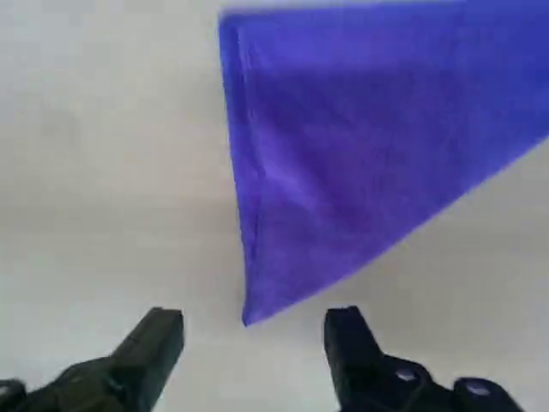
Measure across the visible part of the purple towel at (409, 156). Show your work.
Actual span ≈ 20.7 cm
Endpoints: (234, 168), (529, 149)
Span in the image = sqrt((529 - 234)^2 + (168 - 149)^2) = 296 px
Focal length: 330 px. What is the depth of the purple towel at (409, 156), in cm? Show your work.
Depth = focal length * actual span / span in the image = 330 * 20.7 / 296 = 23.1 cm
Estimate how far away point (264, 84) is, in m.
0.231
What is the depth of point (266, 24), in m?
0.214
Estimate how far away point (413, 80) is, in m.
0.212
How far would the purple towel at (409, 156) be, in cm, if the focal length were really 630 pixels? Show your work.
Depth = focal length * actual span / span in the image = 630 * 20.7 / 296 = 44.1 cm
